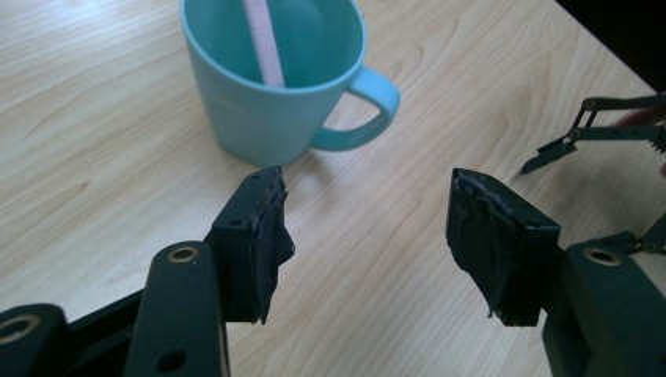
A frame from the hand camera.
Looking through the camera, the mug at (259, 117) is about 16.7 centimetres away.
In camera coordinates, the toothbrush at (263, 43) has a depth of 17.8 centimetres.
In this image, the depth of the point at (68, 172) is roughly 20.5 centimetres.
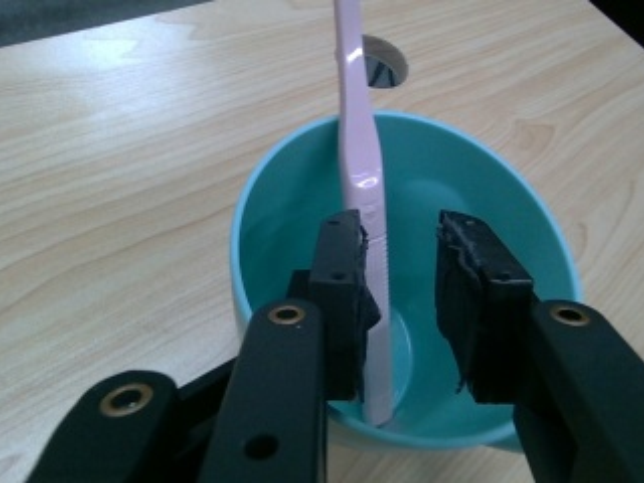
Looking through the camera, the toothbrush at (361, 151) is about 10.9 centimetres away.
In camera coordinates, the point at (262, 31) has a depth of 27.9 centimetres.
In this image, the depth of the point at (45, 274) is roughly 18.5 centimetres.
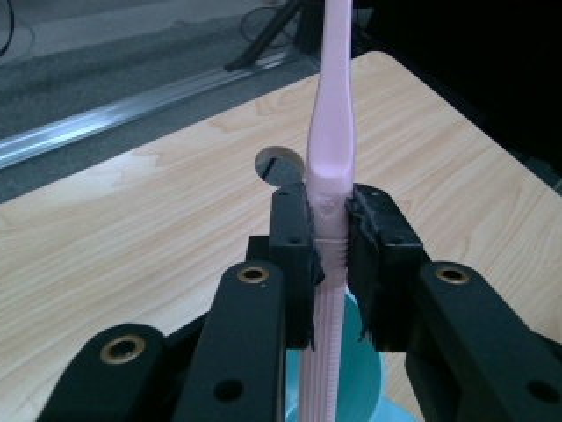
Looking through the camera, the toothbrush at (331, 176) is about 9.8 centimetres away.
In camera coordinates, the teal cup at (357, 377) has a depth of 19.1 centimetres.
In this image, the depth of the point at (561, 257) is roughly 37.5 centimetres.
